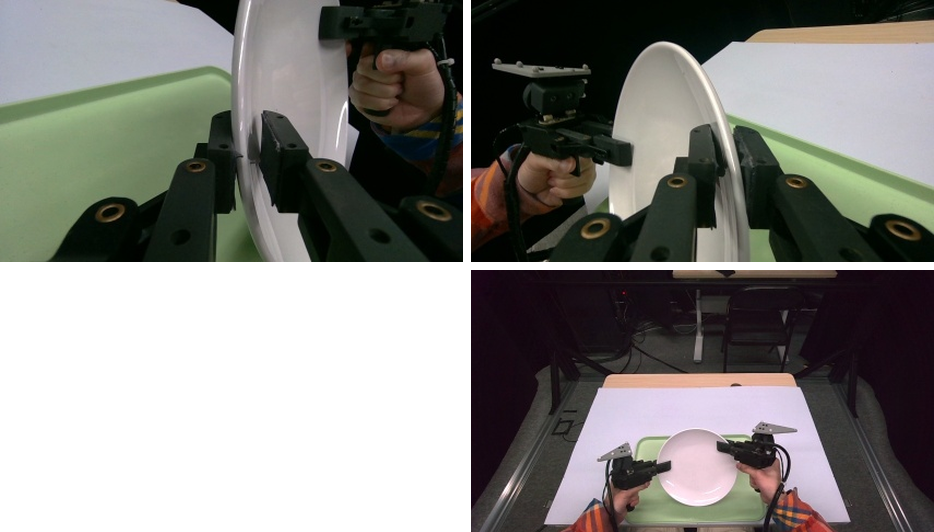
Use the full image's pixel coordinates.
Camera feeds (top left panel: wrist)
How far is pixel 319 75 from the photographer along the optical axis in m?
0.205

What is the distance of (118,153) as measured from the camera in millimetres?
198

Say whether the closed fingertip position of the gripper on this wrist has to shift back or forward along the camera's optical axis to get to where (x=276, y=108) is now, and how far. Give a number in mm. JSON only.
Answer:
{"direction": "forward", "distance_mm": 52}

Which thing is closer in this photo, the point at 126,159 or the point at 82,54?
the point at 126,159

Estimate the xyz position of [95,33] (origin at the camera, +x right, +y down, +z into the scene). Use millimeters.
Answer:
(-178, -128, 308)

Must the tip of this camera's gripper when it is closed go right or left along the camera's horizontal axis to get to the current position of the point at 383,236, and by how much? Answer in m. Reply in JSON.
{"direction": "right", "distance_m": 0.023}

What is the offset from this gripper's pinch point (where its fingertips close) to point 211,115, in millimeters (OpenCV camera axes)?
(-36, -22, 189)

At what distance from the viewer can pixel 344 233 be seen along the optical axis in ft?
0.167

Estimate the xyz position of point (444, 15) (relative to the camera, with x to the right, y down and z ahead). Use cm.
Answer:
(18.1, -9.9, 20.1)

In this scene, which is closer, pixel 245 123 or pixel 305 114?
pixel 245 123

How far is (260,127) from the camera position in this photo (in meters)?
0.121

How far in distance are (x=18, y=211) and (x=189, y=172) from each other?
136mm

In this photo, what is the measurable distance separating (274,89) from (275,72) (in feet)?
0.037

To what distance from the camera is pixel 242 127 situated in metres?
0.091

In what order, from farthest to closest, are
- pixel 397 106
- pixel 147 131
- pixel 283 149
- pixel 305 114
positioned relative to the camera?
1. pixel 397 106
2. pixel 147 131
3. pixel 305 114
4. pixel 283 149

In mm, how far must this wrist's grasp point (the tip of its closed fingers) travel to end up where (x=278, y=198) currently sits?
36

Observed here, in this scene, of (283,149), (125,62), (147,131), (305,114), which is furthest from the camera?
(125,62)

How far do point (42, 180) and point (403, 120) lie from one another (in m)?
0.337

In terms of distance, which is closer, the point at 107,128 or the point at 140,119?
the point at 107,128

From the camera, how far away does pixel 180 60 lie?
1.211ft

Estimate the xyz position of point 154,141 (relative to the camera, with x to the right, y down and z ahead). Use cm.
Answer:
(-7.3, 1.0, 22.6)

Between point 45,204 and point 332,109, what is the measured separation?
232 millimetres

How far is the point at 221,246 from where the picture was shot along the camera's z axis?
0.604ft

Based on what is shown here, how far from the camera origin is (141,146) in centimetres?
21.5

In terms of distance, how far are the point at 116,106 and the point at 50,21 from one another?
156mm

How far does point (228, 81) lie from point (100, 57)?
7.20 inches

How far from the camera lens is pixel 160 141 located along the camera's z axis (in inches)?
9.00
